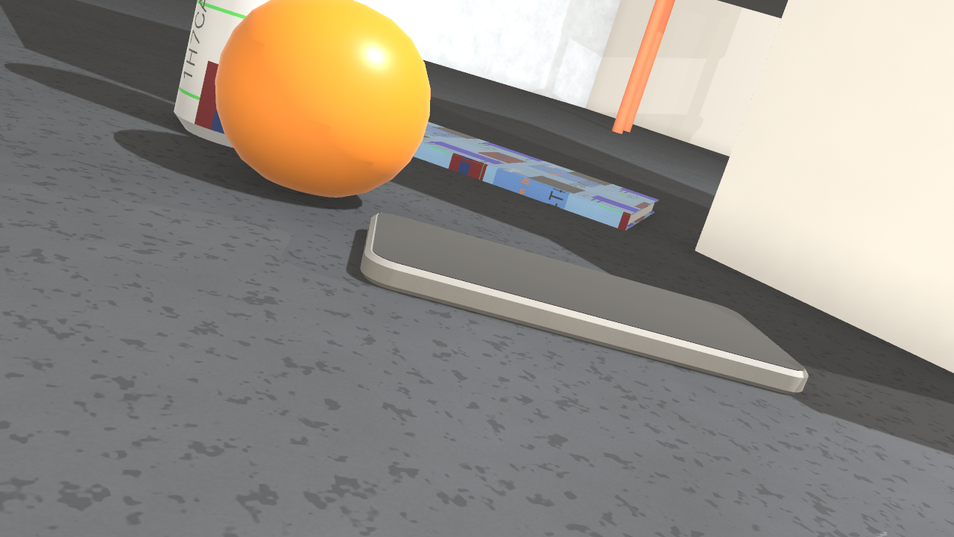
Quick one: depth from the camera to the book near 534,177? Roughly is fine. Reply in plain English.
Looks like 53 centimeters.
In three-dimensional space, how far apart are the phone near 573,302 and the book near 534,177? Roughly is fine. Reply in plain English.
Around 28 centimeters, point to point.
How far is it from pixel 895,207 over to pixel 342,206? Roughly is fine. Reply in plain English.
Close to 27 centimeters.
